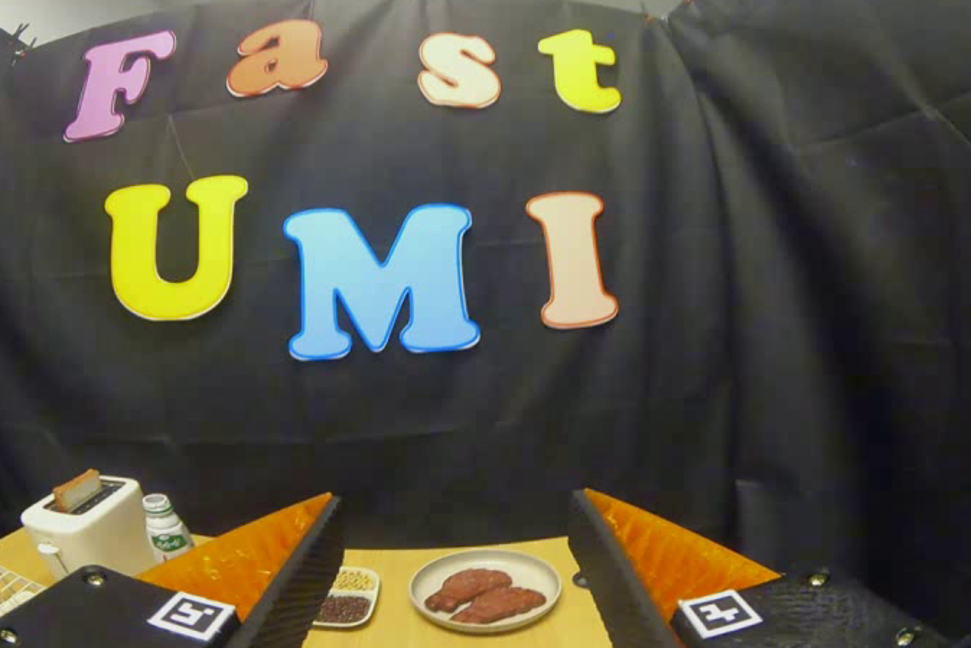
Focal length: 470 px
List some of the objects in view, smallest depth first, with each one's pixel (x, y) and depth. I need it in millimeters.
white bottle: [169, 539]; 421 mm
reddish-brown meat piece: [494, 605]; 482 mm
reddish-brown meat piece: [462, 586]; 530 mm
white plate: [527, 570]; 566 mm
colorful letter cutout: [117, 68]; 673 mm
colorful letter cutout: [134, 209]; 713 mm
colorful letter cutout: [284, 54]; 771 mm
colorful letter cutout: [423, 266]; 838 mm
colorful letter cutout: [456, 72]; 847 mm
colorful letter cutout: [579, 299]; 880 mm
colorful letter cutout: [574, 52]; 892 mm

